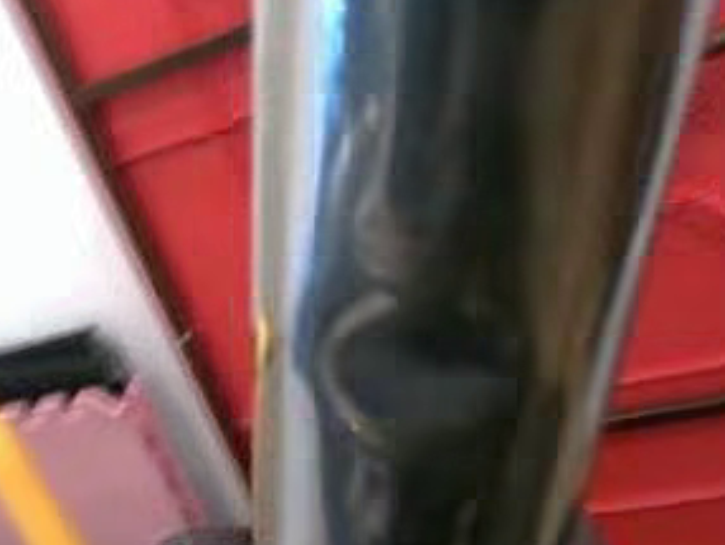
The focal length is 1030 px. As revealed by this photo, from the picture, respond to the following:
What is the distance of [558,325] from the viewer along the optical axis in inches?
2.98

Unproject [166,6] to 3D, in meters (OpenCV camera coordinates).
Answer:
(-0.164, -0.220, 0.863)

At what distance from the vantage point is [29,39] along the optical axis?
881 millimetres

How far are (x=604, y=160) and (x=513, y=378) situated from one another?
16 mm

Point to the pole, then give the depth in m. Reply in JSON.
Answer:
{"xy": [487, 277], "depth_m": 0.073}

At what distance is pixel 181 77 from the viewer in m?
0.882

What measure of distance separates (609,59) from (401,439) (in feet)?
0.098

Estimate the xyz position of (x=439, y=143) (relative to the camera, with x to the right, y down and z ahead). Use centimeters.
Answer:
(0.5, -0.8, 7.0)

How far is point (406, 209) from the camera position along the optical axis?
2.80 inches

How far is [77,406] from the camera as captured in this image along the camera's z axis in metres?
1.044

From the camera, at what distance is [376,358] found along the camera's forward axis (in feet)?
0.247

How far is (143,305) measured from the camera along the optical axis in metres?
1.054

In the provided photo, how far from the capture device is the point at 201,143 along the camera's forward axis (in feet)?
2.962
